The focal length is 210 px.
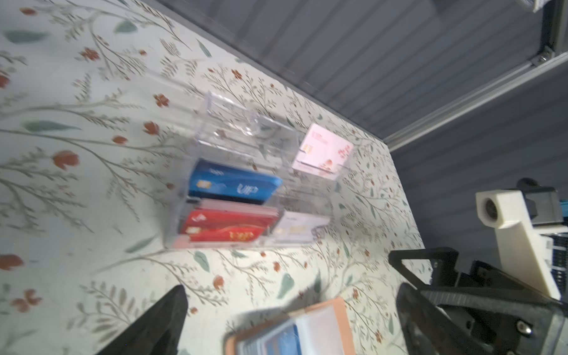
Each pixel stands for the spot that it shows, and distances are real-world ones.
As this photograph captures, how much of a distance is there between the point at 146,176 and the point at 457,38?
2.107ft

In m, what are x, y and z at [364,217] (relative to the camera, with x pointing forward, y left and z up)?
(0.460, -0.177, -0.082)

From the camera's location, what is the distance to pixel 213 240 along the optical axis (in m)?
0.217

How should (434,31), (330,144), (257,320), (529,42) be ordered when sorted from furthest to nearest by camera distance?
1. (529,42)
2. (434,31)
3. (330,144)
4. (257,320)

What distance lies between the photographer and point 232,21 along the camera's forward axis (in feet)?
1.219

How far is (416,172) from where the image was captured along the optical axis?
730mm

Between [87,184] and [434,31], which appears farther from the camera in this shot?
[434,31]

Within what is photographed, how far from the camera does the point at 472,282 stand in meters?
0.230

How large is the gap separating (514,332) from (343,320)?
17.0 cm

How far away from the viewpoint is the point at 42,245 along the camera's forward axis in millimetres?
155

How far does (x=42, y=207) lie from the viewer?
0.162 metres

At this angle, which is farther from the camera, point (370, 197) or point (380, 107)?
point (380, 107)

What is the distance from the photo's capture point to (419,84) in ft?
1.857

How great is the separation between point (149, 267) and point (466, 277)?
0.333 m

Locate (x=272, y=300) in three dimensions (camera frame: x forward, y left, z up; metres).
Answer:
(0.252, 0.014, -0.136)

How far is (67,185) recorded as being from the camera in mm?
175

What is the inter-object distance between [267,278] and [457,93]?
744 mm

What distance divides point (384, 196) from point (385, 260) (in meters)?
0.177

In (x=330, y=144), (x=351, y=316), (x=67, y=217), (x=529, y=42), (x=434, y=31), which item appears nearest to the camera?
(x=67, y=217)

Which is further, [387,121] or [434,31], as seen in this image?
[387,121]

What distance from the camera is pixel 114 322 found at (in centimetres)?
16.4

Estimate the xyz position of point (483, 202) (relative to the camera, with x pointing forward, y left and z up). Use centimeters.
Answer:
(20.6, -20.1, -2.3)

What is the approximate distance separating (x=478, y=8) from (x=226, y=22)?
19.30 inches
